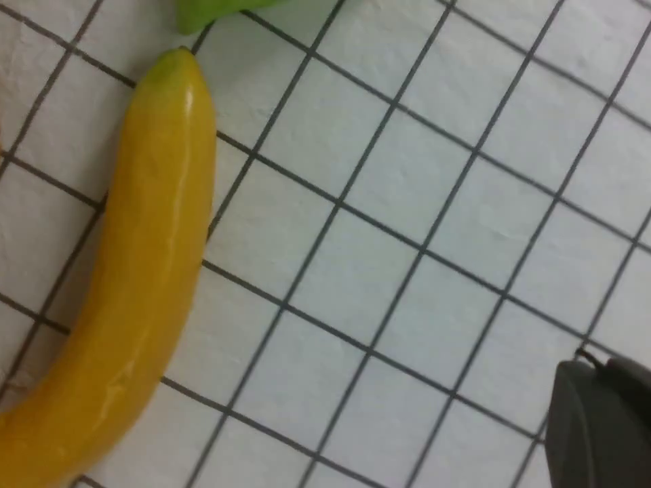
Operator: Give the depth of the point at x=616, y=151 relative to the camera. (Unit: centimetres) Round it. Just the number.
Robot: 26
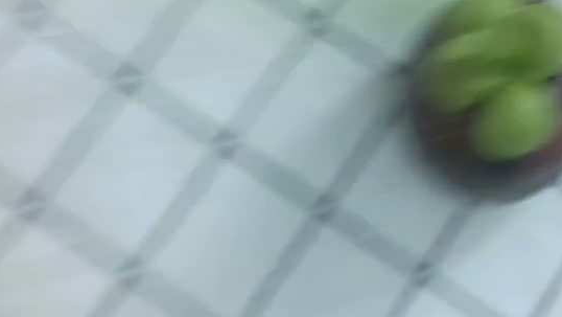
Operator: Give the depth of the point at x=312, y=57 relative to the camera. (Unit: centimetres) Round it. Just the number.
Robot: 32
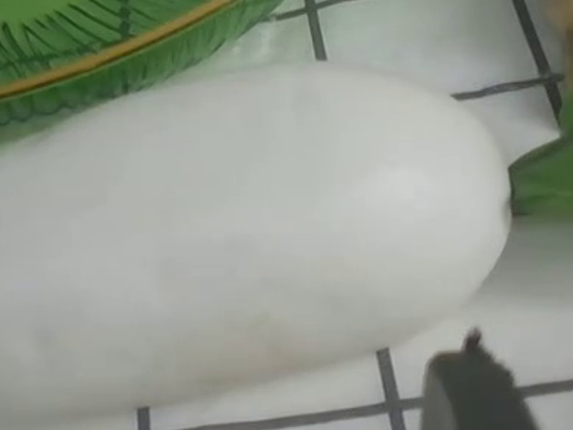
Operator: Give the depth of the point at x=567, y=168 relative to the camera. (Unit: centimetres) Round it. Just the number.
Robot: 26
